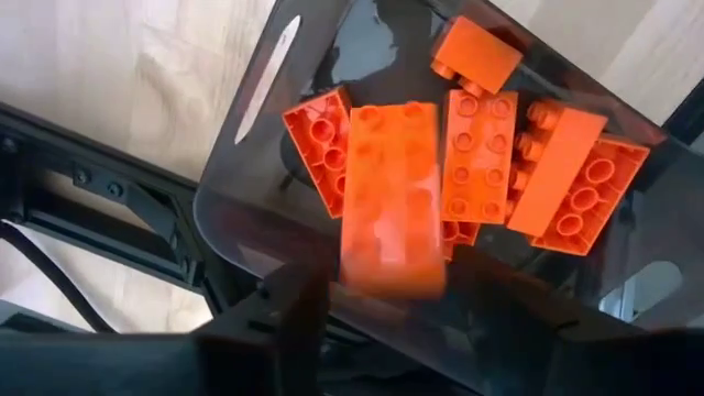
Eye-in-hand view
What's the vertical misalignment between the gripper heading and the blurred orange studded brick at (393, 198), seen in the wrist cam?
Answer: Up 2.0 cm.
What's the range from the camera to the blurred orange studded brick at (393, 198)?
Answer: 10.6 cm.
